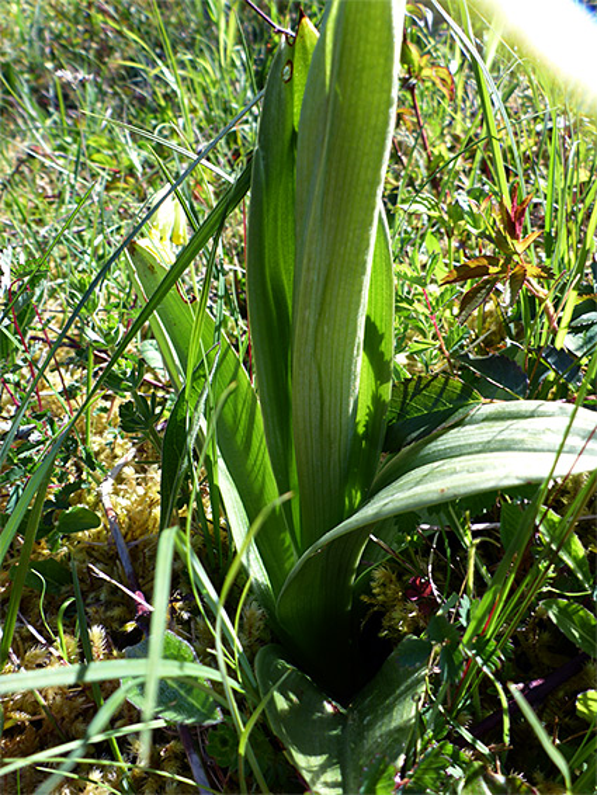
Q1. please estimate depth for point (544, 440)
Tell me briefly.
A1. Roughly 24 cm.

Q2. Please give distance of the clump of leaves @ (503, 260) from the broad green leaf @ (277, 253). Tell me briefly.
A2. Just about 7 cm.

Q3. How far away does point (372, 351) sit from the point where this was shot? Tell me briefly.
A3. About 29 cm.

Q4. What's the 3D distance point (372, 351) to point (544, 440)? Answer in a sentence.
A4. That's roughly 6 cm.

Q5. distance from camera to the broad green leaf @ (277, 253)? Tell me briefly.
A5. Around 28 cm.

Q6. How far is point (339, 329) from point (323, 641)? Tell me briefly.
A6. Looks like 10 cm.

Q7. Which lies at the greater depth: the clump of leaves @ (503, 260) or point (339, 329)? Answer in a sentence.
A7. It's the clump of leaves @ (503, 260).

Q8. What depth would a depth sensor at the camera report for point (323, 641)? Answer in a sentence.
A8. It's about 30 cm away.

